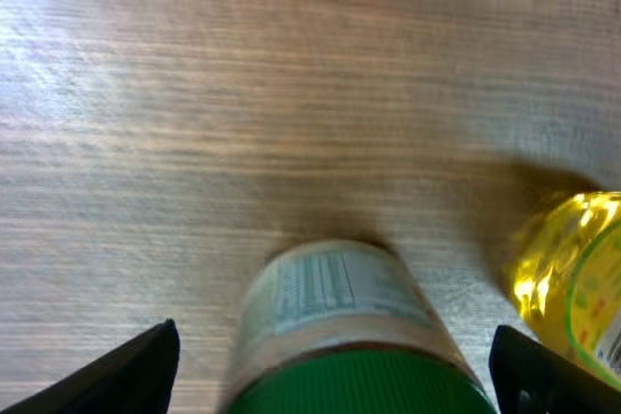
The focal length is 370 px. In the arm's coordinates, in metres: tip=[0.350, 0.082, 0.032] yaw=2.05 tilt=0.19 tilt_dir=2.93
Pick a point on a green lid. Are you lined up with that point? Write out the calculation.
Green lid: pixel (359, 385)
Where the gripper would land: (320, 269)
Offset right in the picture: about 0.003 m
Offset up in the picture: about 0.008 m, ignoring height (the point only appears below the landing spot because of the viewpoint)
Picture right, in the arm's axes = (cos(yaw), sin(yaw)) = (cos(2.05), sin(2.05)) = (-0.461, 0.887)
Picture up, in the arm's axes = (-sin(yaw), cos(yaw)) = (-0.887, -0.461)
Move = offset right * picture right + offset up * picture up = 0.003 * (-0.461, 0.887) + 0.008 * (-0.887, -0.461) = (-0.008, -0.001) m
New position = tip + move = (0.350, 0.082) + (-0.008, -0.001) = (0.342, 0.081) m
Distance to move = sqrt((-0.008)^2 + (-0.001)^2) = 0.008 m
Lined up (within 0.02 m)? 0.008 < 0.02, so yes
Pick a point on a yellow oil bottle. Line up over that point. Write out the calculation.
Yellow oil bottle: pixel (614, 289)
Where the gripper would land: (320, 269)
Offset right in the picture: about 0.079 m
Offset up in the picture: about 0.009 m, ignoring height (the point only appears below the landing spot because of the viewpoint)
Picture right, in the arm's axes = (cos(yaw), sin(yaw)) = (cos(2.05), sin(2.05)) = (-0.461, 0.887)
Picture up, in the arm's axes = (-sin(yaw), cos(yaw)) = (-0.887, -0.461)
Move = offset right * picture right + offset up * picture up = 0.079 * (-0.461, 0.887) + 0.009 * (-0.887, -0.461) = (-0.044, 0.066) m
New position = tip + move = (0.350, 0.082) + (-0.044, 0.066) = (0.306, 0.148) m
Distance to move = sqrt((-0.044)^2 + 0.066^2) = 0.079 m
Already lined up (within 0.02 m)? 0.079 >= 0.02, so no
